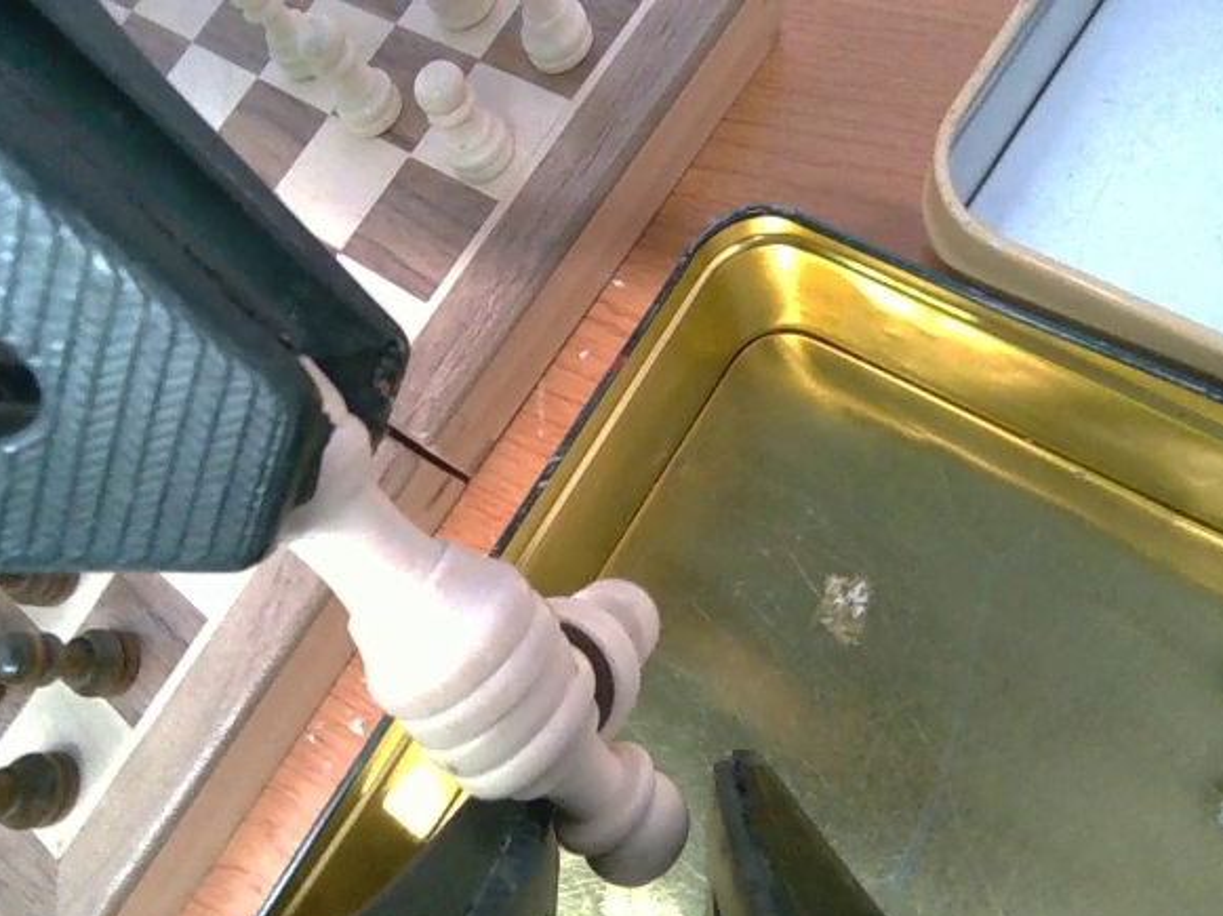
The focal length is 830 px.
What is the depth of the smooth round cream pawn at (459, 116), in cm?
17.7
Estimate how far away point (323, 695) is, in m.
0.200
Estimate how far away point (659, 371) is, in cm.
15.6
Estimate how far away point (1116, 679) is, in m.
0.155
